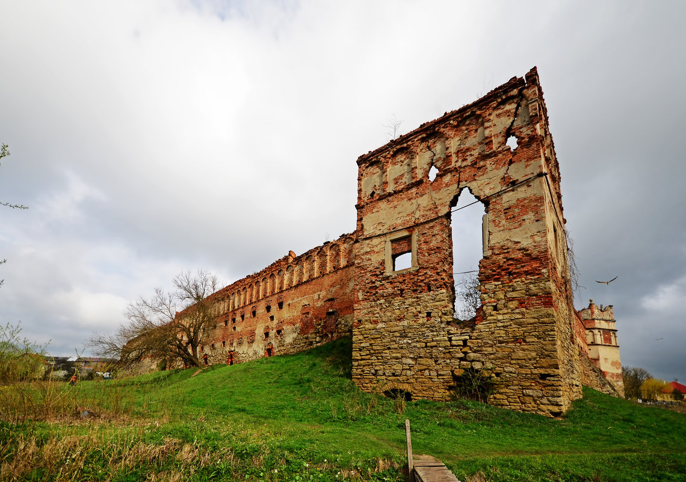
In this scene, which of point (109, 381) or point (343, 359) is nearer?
point (109, 381)

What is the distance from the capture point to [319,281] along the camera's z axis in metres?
19.7

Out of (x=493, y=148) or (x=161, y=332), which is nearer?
(x=493, y=148)

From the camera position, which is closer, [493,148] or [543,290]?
[543,290]

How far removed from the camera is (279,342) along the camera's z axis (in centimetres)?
2112

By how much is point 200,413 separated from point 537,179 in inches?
417

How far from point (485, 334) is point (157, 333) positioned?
18911mm

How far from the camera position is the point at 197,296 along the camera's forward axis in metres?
24.8

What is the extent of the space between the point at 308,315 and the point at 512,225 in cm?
1235

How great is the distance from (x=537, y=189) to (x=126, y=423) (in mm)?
10714

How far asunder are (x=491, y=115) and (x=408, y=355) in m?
7.58

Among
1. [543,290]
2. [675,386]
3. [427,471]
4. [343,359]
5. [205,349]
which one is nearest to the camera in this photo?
[427,471]

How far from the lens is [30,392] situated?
6.50 metres

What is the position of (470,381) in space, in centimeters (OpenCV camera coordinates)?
(328, 362, 966)

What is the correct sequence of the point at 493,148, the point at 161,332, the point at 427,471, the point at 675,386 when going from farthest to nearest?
the point at 675,386 > the point at 161,332 > the point at 493,148 > the point at 427,471

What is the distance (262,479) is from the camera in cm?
512

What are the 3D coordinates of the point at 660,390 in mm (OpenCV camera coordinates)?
(46060, 21655, 54438)

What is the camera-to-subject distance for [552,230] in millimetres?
10414

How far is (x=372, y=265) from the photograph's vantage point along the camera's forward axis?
12.7 m

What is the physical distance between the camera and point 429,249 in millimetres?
11406

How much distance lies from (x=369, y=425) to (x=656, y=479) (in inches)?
199

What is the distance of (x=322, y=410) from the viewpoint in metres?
9.84

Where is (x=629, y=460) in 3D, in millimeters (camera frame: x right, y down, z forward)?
(4440, 3401, 5809)
